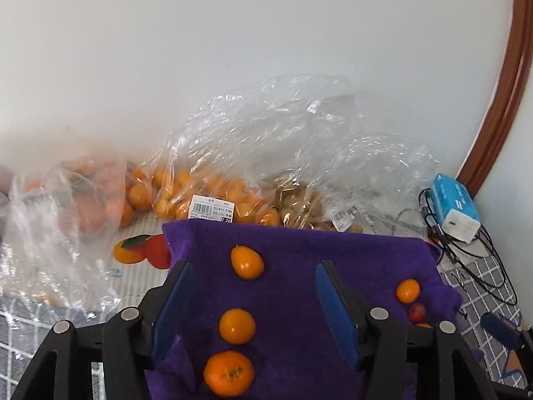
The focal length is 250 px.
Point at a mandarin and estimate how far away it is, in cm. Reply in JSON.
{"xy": [228, 373], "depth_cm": 16.3}
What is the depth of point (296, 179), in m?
0.351
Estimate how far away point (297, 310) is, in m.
0.249
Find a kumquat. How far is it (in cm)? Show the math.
Location: (246, 262)
Endpoints: (233, 249), (259, 275)
Size in the image = sqrt((259 - 233)^2 + (275 - 249)^2) = 37 px
Real size ≈ 4.1 cm
Depth = focal length * real size / size in the image = 250 * 4.1 / 37 = 27.7 cm
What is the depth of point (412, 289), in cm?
25.0
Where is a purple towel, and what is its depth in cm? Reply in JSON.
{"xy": [299, 385], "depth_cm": 18.5}
